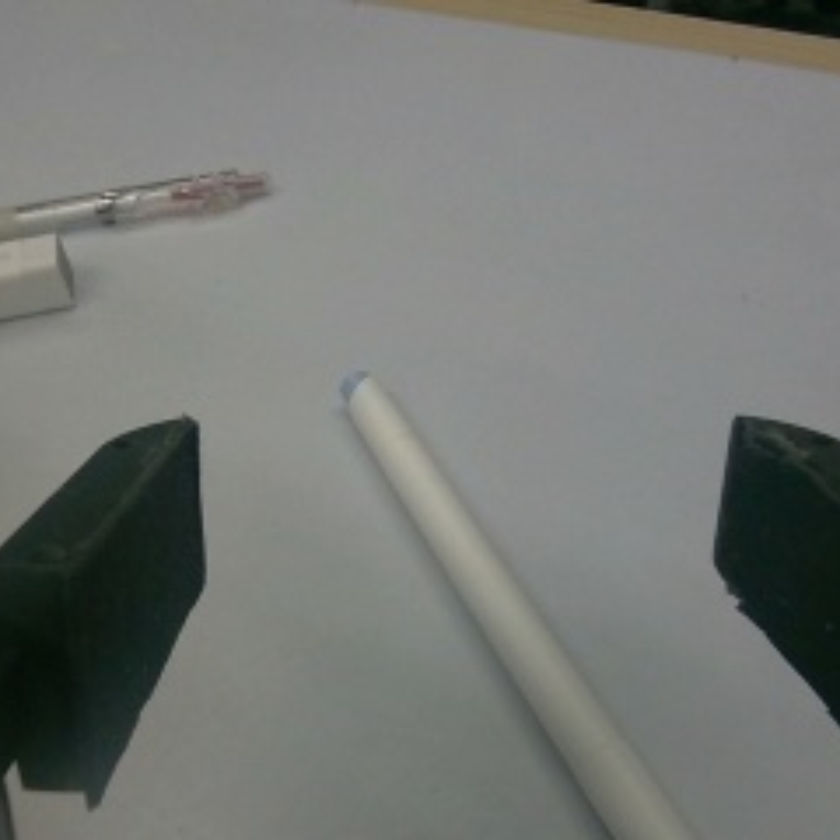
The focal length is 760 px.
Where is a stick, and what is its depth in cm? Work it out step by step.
Location: (491, 607)
Edges: (484, 632), (531, 601)
Apparent size = sqrt((531 - 484)**2 + (632 - 601)**2) = 56 px
Physical size ~ 1.3 cm
Distance from the camera = focal length * physical size / apparent size = 760 * 1.3 / 56 = 17.6 cm
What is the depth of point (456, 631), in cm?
18.1
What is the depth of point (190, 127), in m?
0.336
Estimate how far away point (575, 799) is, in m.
0.156
